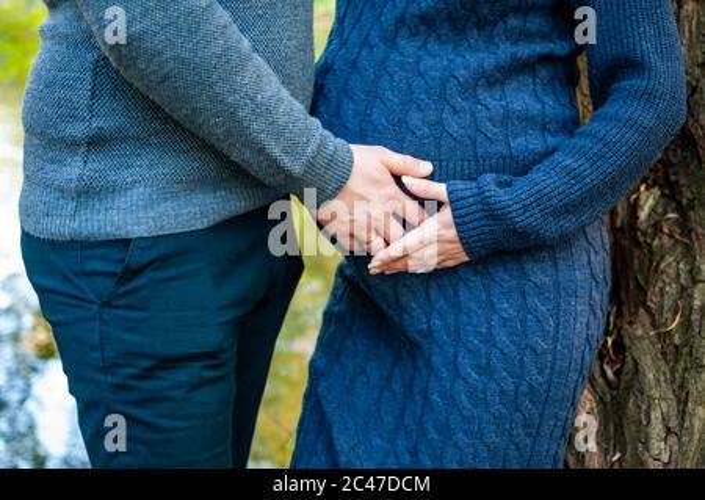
Question: How far off is the dark blue trousers at pixel (166, 339) from whoever took this picture?
Answer: 1.8 meters

